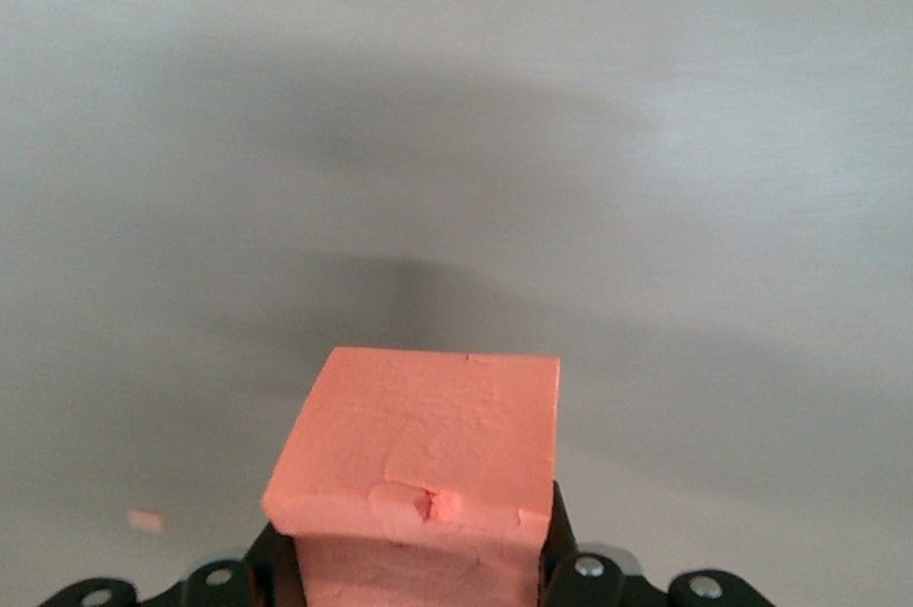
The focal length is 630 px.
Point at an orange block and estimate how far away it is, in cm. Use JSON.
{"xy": [409, 488], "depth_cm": 12.2}
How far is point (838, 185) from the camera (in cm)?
25.2
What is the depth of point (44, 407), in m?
0.334
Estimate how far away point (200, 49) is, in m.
0.277
